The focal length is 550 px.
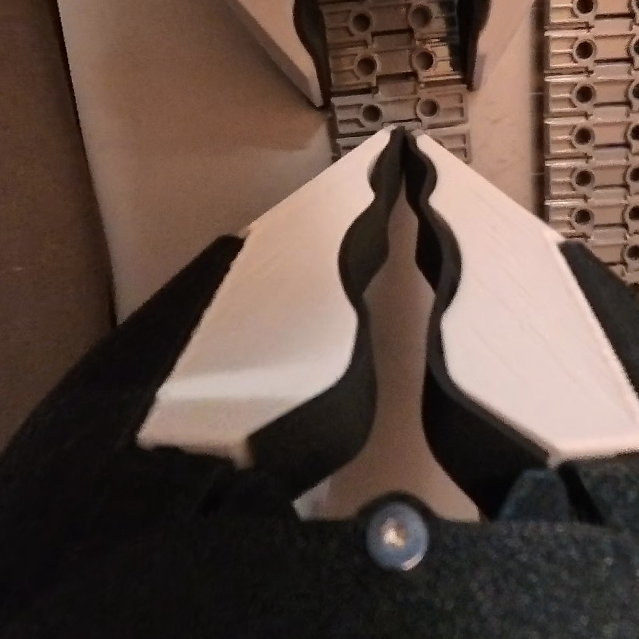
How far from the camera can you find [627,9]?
122mm

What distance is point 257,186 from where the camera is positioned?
0.542ft

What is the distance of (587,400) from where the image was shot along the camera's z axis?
0.069m

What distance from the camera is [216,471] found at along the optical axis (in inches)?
2.76

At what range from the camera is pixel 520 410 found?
6.9 cm

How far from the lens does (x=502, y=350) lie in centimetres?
7.5

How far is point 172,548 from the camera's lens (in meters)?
0.061

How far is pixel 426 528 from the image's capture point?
0.059 meters
